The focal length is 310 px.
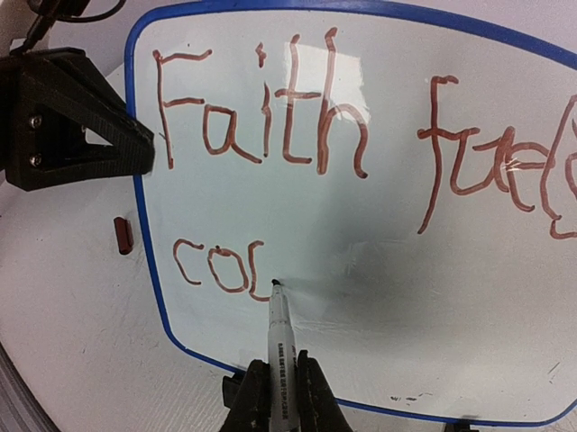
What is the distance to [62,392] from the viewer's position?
20.7 centimetres

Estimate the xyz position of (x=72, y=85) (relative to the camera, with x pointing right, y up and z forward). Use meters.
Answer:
(-0.097, 0.061, 0.113)

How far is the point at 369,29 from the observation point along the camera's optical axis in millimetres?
85

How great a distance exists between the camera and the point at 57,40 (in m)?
0.388

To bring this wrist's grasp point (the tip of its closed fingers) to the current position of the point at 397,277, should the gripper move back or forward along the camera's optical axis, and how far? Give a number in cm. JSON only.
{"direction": "forward", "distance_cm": 2.8}

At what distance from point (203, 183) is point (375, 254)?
78 mm

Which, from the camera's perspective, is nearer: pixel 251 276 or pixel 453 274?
pixel 453 274

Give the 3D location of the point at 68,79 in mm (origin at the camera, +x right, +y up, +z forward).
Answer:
(-99, 64, 112)

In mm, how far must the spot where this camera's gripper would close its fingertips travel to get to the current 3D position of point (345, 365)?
76

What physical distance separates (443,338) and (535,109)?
108 millimetres

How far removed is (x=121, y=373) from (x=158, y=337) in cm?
5.0

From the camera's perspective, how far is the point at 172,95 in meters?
0.118

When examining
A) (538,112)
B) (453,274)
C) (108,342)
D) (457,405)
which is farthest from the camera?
(108,342)

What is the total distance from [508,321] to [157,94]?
0.189 meters

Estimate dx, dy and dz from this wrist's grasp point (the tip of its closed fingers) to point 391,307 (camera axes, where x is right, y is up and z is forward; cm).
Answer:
(4.7, 1.1, 3.5)

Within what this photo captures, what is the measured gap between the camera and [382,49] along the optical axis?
0.087 metres

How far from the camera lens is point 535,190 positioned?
8.7cm

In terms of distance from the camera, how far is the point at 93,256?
11.11 inches

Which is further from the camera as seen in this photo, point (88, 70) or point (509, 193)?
point (88, 70)

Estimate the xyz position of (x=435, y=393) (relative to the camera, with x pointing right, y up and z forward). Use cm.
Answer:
(9.0, -10.3, 14.5)

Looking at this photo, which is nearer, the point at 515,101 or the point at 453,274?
the point at 515,101

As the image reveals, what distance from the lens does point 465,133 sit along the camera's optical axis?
0.293ft

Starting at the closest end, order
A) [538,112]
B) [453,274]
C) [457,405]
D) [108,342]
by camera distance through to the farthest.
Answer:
[538,112]
[453,274]
[457,405]
[108,342]

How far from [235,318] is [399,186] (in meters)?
0.112

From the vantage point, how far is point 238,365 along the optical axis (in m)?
0.187

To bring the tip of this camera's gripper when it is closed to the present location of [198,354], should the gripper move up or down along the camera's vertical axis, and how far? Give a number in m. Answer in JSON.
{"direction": "down", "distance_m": 0.045}

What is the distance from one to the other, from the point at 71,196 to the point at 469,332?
42.2cm
